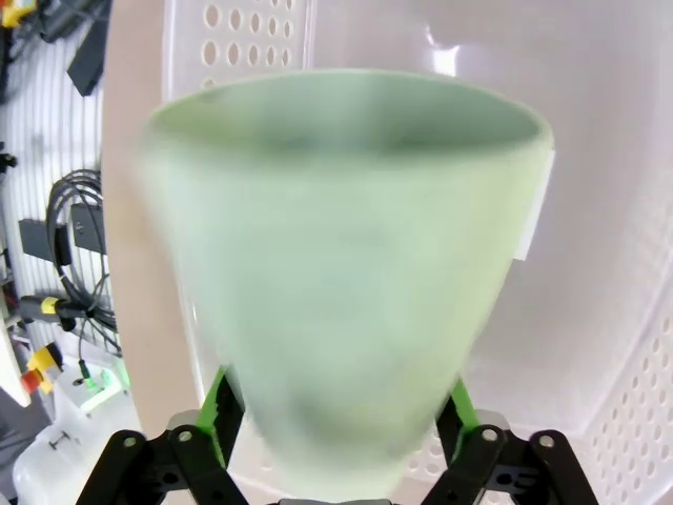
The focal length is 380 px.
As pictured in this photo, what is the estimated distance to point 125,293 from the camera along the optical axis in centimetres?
25.3

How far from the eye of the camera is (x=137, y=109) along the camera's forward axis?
0.20 meters

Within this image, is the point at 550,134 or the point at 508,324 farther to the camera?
the point at 508,324

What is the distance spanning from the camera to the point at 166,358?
0.26m

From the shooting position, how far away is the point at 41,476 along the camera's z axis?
342 mm

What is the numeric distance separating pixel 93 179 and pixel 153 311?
0.26m

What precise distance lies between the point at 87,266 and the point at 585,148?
57.6cm

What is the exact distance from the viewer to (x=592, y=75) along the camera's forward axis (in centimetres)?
12.8

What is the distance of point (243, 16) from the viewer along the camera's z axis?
0.338 ft

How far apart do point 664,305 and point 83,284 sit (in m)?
0.65

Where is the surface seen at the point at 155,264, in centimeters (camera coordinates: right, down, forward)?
(-12.1, 0.0, 23.4)

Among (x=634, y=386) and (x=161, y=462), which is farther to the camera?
(x=634, y=386)

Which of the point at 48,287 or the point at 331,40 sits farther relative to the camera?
the point at 48,287

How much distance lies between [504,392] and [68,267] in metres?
0.59

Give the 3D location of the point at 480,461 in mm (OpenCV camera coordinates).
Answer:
(35, 48, 81)

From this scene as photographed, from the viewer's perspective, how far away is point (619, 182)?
0.457 ft

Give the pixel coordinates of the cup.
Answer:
[347, 285]

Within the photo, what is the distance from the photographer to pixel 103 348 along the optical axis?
513 millimetres
